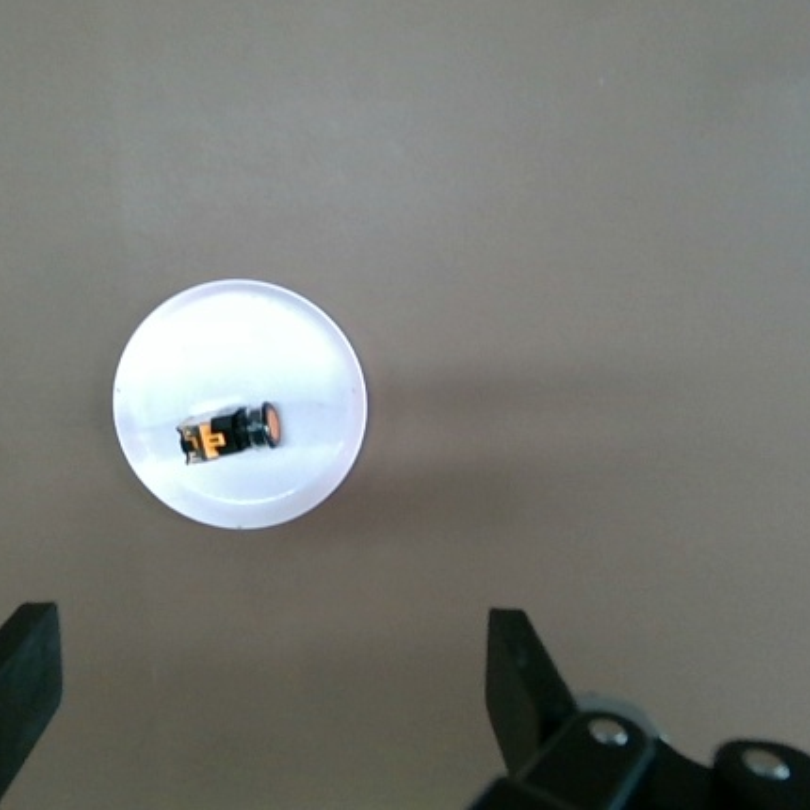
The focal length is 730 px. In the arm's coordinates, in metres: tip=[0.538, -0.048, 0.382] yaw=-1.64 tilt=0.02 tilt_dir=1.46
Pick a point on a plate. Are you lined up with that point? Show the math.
Plate: pixel (230, 347)
Where the gripper would land: (317, 382)
Error right in the image ~ -0.065 m
Error up in the image ~ 0.026 m
Image right, in the arm's axes = (cos(yaw), sin(yaw)) = (cos(-1.64), sin(-1.64)) = (-0.069, -0.998)
Image up, in the arm's axes = (-sin(yaw), cos(yaw)) = (0.998, -0.069)
Move = error right * image right + error up * image up = -0.065 * (-0.069, -0.998) + 0.026 * (0.998, -0.069) = (0.030, 0.063) m
New position = tip + move = (0.538, -0.048) + (0.030, 0.063) = (0.568, 0.015) m
Length of the move = sqrt(0.030**2 + 0.063**2) = 0.070 m
Lined up (within 0.02 m)? 0.070 >= 0.02, so no
